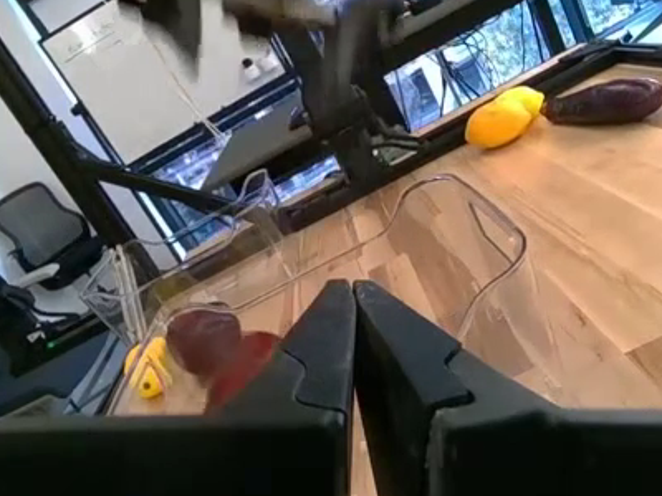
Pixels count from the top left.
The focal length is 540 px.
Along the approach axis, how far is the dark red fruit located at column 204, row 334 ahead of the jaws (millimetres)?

350 mm

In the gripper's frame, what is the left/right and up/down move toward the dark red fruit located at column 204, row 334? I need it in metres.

left: 0.112 m and down: 0.238 m

